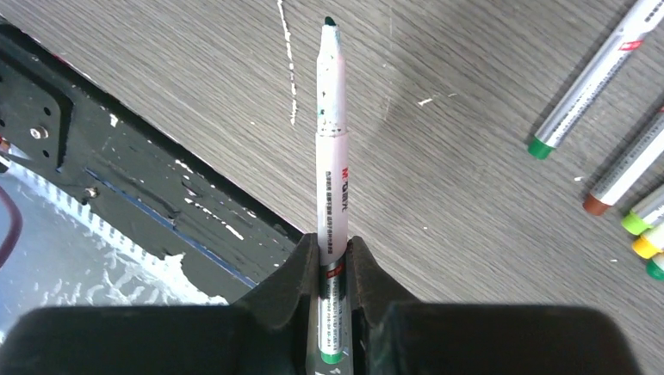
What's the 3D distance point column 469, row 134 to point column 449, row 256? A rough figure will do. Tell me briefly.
Looks like 7 cm.

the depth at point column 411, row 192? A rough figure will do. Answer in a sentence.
It's about 20 cm away.

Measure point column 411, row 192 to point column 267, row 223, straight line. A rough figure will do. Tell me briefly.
Roughly 10 cm.

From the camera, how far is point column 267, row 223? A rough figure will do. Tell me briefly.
Roughly 25 cm.

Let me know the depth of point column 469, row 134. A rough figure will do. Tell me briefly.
About 18 cm from the camera.

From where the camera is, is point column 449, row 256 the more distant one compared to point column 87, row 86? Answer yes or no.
No.

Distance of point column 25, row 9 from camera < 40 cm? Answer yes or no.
Yes.

